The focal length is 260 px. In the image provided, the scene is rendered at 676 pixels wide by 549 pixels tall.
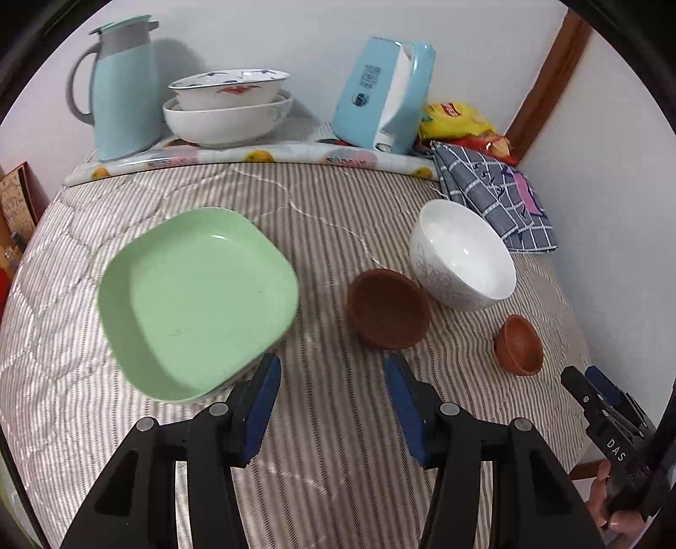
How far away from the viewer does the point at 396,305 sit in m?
0.220

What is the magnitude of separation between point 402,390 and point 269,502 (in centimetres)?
13.5

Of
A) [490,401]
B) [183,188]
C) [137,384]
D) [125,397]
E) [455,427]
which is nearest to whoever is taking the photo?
[455,427]

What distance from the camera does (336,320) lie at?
21.8cm

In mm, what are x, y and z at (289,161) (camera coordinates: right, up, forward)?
(-59, 176, 313)

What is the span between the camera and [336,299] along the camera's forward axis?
0.229 m

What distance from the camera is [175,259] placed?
7.58 inches

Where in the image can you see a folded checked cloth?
(494,190)

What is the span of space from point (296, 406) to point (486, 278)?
23.0 centimetres

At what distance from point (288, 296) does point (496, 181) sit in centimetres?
40.7

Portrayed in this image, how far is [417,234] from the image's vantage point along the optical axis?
8.66 inches

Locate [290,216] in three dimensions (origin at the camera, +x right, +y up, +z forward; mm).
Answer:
(-46, 82, 267)

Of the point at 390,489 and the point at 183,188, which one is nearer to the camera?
the point at 390,489

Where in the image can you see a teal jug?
[123,85]

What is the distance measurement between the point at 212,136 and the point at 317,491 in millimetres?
385

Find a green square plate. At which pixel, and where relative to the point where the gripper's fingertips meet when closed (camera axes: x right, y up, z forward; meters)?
(199, 304), offset (-0.105, 0.026, 0.054)

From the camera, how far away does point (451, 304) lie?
22.2cm

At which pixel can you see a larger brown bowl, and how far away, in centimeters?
(389, 308), 22.0 centimeters

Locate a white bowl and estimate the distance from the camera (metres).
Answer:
[463,256], 0.267 metres

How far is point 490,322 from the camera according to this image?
259 millimetres

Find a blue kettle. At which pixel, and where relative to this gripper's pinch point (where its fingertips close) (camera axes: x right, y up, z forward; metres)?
[385, 93], offset (0.073, 0.321, 0.155)

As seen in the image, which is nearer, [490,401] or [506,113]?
[490,401]

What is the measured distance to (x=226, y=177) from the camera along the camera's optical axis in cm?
28.0
